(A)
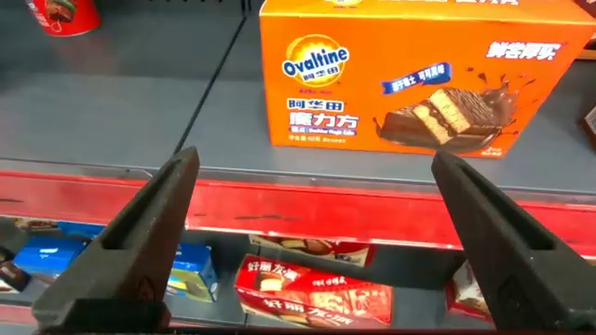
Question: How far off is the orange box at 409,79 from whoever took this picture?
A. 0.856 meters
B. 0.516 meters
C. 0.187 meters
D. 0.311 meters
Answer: C.

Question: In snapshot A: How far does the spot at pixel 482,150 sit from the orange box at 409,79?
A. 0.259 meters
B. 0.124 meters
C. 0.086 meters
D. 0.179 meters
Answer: C.

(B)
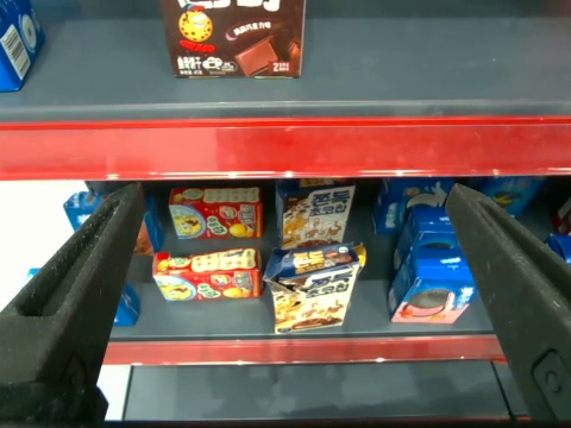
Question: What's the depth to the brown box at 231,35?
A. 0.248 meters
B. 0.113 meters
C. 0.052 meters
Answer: A.

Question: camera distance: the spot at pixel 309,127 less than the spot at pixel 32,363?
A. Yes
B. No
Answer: B.

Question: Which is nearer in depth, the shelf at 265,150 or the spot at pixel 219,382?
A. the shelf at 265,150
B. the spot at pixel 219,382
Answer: A.

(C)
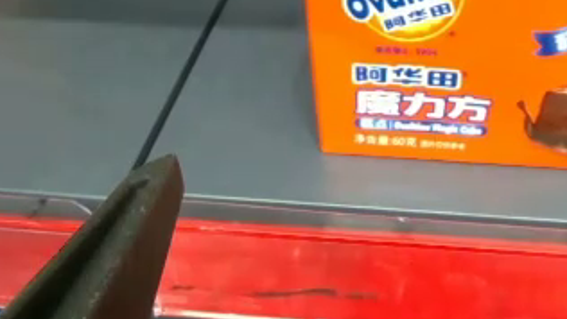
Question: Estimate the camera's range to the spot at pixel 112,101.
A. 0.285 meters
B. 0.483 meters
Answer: A.

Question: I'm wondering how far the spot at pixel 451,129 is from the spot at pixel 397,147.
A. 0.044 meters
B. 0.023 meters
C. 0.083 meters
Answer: B.

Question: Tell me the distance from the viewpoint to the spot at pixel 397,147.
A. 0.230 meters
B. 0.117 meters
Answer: A.

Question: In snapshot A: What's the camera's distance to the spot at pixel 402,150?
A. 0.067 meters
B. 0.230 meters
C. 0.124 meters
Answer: B.

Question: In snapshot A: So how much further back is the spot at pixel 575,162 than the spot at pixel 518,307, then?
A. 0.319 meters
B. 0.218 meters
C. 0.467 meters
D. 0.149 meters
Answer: D.

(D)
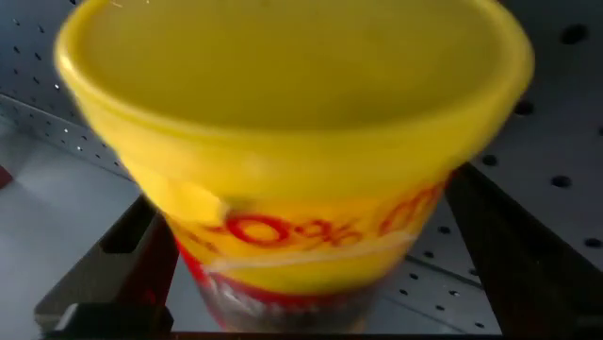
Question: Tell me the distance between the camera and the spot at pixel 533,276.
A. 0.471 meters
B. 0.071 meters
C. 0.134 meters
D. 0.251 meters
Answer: B.

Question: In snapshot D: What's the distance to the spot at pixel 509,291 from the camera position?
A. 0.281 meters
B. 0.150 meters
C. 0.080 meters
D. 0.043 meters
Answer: C.

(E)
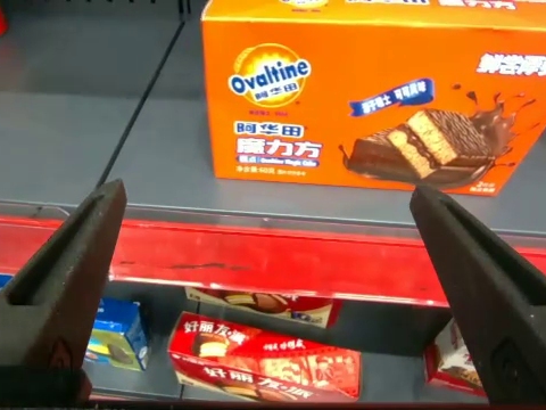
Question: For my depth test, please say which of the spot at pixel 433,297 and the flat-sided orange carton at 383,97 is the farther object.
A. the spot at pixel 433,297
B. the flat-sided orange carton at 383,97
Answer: A.

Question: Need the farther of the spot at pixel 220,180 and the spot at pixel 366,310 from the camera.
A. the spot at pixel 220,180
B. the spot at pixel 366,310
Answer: B.

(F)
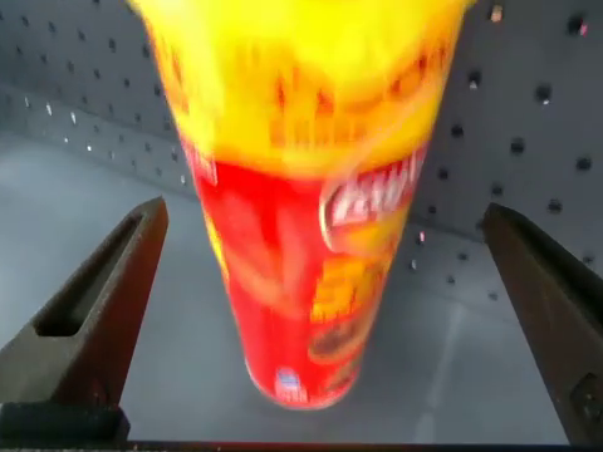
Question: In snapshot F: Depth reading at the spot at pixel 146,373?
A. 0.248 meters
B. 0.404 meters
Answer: A.

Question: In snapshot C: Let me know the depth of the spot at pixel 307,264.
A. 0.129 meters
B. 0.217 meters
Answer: B.

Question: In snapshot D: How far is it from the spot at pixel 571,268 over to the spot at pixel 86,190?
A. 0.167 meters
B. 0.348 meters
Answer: B.

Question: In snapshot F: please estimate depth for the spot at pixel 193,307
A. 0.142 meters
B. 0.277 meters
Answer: B.

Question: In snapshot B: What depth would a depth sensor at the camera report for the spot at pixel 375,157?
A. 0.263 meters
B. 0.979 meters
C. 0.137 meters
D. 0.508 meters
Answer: A.

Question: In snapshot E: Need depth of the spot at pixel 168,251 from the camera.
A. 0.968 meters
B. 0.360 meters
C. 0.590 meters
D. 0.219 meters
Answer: D.

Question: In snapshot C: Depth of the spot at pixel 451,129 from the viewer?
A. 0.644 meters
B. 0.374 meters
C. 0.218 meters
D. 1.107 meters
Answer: C.

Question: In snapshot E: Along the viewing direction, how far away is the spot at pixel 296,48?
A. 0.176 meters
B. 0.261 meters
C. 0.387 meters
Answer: A.

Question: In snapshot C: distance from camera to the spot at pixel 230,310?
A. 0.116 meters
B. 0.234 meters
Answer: B.

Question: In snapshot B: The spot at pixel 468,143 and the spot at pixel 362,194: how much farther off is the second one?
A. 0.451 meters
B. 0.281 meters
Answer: A.

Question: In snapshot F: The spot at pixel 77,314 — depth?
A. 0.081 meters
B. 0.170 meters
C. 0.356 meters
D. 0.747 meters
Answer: A.

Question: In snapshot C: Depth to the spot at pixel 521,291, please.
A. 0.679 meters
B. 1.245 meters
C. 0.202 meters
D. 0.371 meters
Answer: C.

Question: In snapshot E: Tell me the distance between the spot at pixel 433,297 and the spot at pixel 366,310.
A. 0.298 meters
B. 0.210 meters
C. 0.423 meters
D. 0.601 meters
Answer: C.

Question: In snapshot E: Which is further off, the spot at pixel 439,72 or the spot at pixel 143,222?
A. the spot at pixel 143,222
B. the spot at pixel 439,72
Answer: A.

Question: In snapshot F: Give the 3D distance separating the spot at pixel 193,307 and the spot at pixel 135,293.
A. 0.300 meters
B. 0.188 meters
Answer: B.

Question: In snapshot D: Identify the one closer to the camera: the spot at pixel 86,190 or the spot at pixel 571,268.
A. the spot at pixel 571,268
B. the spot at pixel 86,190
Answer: A.

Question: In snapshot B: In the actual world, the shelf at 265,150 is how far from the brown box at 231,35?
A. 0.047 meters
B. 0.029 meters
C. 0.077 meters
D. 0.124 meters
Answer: C.

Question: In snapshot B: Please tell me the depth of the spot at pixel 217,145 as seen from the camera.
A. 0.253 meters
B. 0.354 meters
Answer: A.

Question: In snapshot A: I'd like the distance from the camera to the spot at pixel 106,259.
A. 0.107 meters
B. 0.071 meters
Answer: B.

